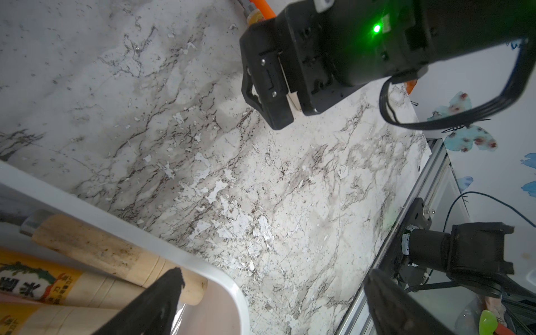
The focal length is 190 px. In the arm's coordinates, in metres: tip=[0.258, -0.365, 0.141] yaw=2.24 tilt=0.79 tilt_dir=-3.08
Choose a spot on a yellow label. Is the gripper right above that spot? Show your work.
Yellow label: pixel (54, 279)
Spot straight below the gripper: (211, 236)
Error right in the image ≈ -0.112 m
Error up in the image ≈ -0.015 m
Image right, in the arm's axes = (cos(yaw), sin(yaw)) = (cos(2.24), sin(2.24)) = (-0.620, 0.784)
Image up, in the arm's axes = (-sin(yaw), cos(yaw)) = (-0.784, -0.620)
Move = error right × image right + error up × image up = -0.112 × (-0.620, 0.784) + (-0.015) × (-0.784, -0.620) = (0.081, -0.079) m
Target = tip + move = (0.258, -0.365) + (0.081, -0.079) = (0.339, -0.444) m
Distance to move = √(0.081² + (-0.079)²) = 0.113 m
Lined up (within 0.02 m)? 0.113 ≥ 0.02, so no
